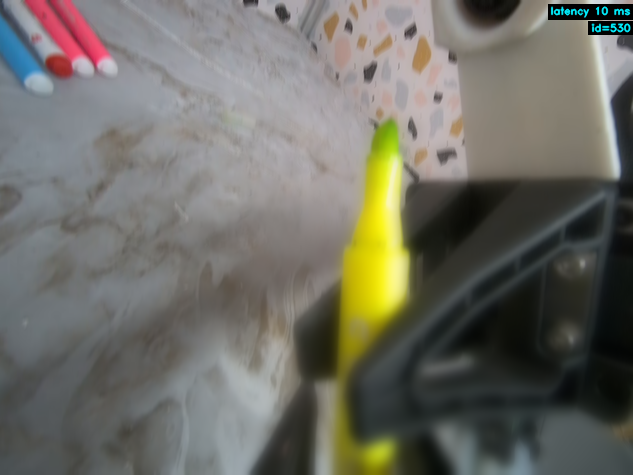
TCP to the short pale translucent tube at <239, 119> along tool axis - 0.299 m
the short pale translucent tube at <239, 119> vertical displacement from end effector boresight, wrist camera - 0.063 m up
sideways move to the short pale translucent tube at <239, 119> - 0.138 m left
